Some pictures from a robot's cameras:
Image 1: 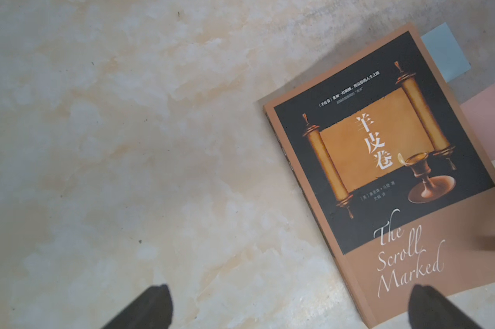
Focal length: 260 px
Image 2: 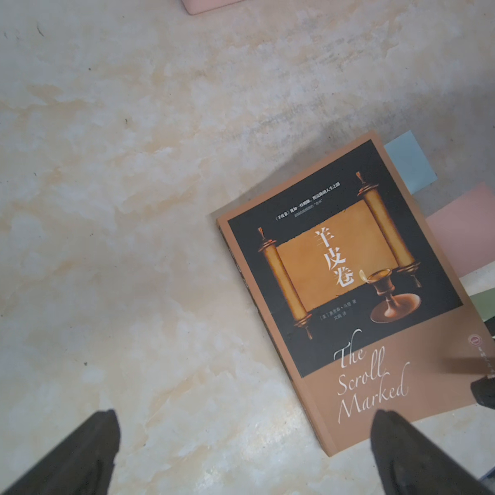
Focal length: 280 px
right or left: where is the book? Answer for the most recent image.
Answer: Right.
